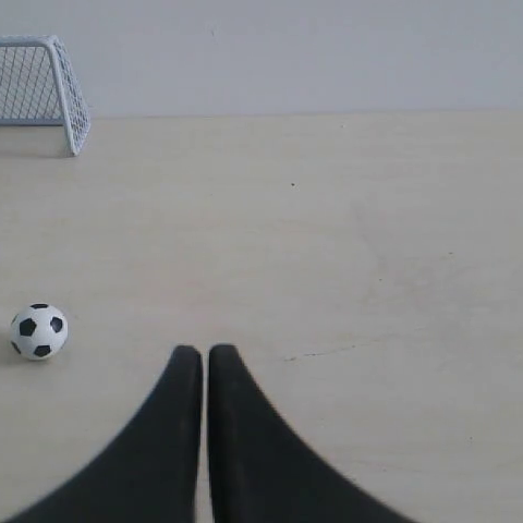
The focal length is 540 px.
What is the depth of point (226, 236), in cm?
46.1
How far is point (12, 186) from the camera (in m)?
0.544
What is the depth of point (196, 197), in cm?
51.6
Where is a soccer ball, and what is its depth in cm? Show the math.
Location: (39, 327)
Opposite edges: (38, 303), (38, 360)
Apparent span = 360 - 303 = 57 px
Actual span ≈ 3.6 cm
Depth = focal length · actual span / apparent span = 540 · 3.6 / 57 = 34.1 cm
